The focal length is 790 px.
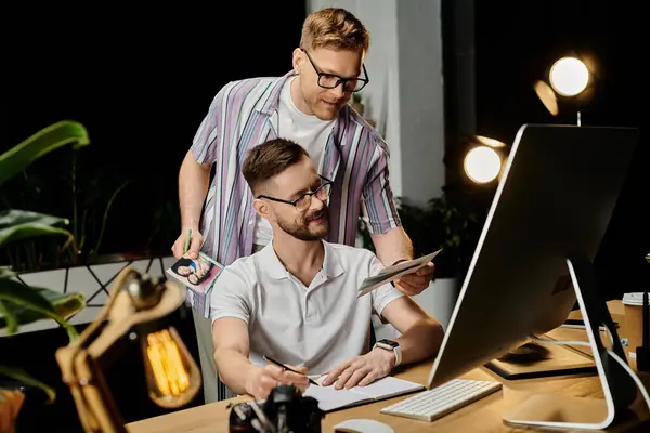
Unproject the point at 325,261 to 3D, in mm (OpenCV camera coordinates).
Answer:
(1, 124, 2166)

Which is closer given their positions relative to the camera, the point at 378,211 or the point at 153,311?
the point at 153,311

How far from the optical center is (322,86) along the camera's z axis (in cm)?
222

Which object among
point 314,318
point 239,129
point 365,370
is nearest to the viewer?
point 365,370

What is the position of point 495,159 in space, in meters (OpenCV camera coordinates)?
(0.56, -0.19, 2.61)

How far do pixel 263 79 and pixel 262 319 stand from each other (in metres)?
0.87

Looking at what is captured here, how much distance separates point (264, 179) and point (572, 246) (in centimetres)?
98

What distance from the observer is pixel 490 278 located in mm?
1215

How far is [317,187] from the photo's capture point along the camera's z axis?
2.15 m

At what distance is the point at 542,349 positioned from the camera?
6.11 ft

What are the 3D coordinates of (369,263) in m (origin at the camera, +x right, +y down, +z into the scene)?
(0.13, 0.13, 2.22)

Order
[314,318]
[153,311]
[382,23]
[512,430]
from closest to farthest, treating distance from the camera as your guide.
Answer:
[153,311] → [512,430] → [314,318] → [382,23]

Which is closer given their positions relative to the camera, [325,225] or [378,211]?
[325,225]

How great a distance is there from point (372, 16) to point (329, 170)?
2250 millimetres

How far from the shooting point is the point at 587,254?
146 centimetres

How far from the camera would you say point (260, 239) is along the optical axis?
2.46m

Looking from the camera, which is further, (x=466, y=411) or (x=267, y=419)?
(x=466, y=411)

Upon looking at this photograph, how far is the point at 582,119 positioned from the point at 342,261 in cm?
260

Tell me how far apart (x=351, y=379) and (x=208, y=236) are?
42.5 inches

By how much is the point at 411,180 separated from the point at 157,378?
355 centimetres

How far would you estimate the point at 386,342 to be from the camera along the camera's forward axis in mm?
1797

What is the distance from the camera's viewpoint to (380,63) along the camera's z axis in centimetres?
441

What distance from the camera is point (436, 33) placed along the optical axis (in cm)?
447
